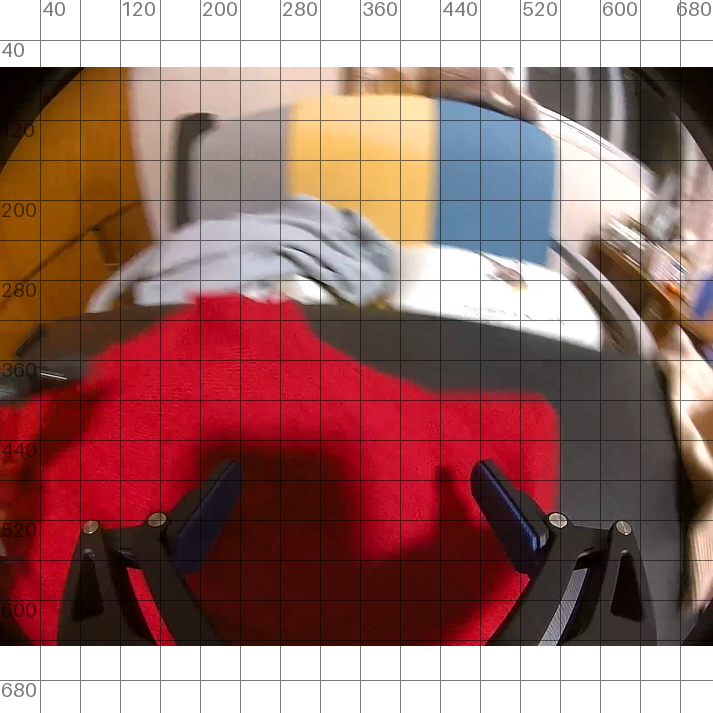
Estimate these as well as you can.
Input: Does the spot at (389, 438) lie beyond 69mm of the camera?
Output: yes
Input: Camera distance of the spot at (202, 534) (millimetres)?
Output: 69mm
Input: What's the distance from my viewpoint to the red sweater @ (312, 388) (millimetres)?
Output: 173mm
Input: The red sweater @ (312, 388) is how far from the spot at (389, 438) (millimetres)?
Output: 59mm
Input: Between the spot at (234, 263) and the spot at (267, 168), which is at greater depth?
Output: the spot at (267, 168)
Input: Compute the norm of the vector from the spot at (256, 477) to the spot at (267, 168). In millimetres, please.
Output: 824mm
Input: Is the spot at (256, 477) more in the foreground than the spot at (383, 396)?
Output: yes
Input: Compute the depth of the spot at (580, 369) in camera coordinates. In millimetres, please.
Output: 210mm
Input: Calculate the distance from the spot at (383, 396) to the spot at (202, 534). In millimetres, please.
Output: 127mm
